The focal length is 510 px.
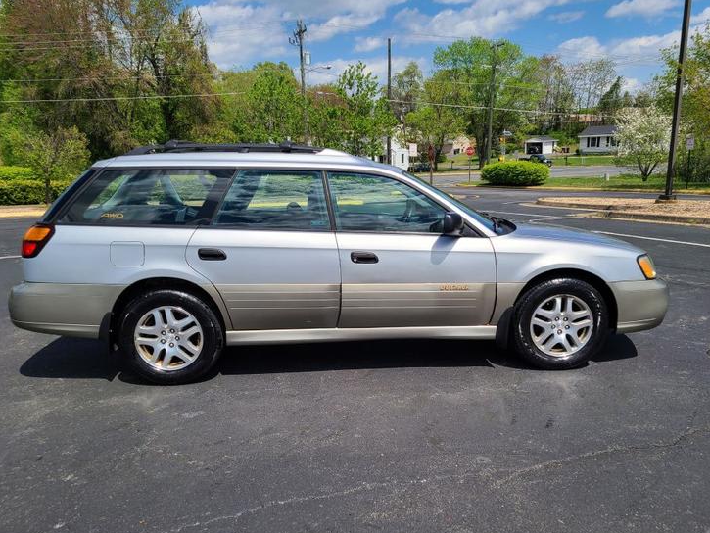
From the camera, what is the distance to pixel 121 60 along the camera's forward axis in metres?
29.8

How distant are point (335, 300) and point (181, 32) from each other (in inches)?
1235

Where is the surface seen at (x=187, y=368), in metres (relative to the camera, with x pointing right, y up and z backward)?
(-1.25, -0.76, -3.77)

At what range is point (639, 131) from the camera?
30576 millimetres

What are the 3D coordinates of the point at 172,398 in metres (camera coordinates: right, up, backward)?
(-1.29, -0.94, -3.59)

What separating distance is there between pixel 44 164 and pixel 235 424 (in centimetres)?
2269

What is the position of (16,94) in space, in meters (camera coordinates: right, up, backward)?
(-21.65, 10.98, -32.72)

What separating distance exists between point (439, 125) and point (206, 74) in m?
34.6

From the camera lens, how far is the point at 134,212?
377 cm

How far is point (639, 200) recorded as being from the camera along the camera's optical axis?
18556mm

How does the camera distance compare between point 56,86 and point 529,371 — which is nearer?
point 529,371

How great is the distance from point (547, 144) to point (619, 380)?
8265 centimetres

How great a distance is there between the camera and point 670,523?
7.36 ft

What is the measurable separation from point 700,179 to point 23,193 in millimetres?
37109

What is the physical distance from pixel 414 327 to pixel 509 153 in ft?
266

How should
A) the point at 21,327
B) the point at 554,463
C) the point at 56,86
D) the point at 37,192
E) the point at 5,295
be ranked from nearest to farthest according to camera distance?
1. the point at 554,463
2. the point at 21,327
3. the point at 5,295
4. the point at 37,192
5. the point at 56,86

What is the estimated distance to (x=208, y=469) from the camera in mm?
2721

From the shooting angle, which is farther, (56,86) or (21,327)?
(56,86)

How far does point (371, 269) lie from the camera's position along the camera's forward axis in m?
3.72

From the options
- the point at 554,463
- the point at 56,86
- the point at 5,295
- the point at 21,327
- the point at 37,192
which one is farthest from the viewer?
the point at 56,86

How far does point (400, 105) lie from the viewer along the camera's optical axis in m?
80.3

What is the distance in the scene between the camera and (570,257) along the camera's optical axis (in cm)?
385

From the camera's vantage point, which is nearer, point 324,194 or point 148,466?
point 148,466
